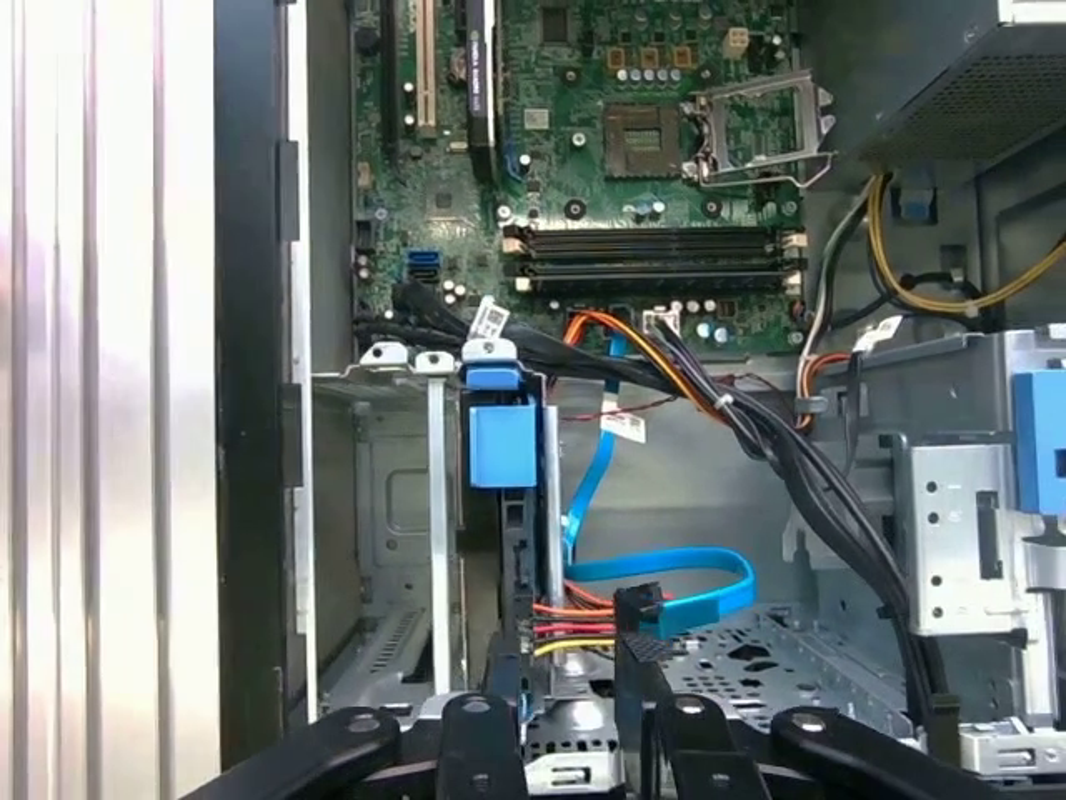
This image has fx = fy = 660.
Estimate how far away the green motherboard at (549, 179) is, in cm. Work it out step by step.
Physical span ≈ 23.0 cm
Opposite edges: (353, 179), (787, 179)
Apparent span = 787 - 353 = 434 px
Depth = focal length · physical span / apparent span = 660 · 23.0 / 434 = 35.0 cm
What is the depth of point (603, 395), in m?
0.318
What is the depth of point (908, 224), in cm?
37.3
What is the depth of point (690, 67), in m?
0.362
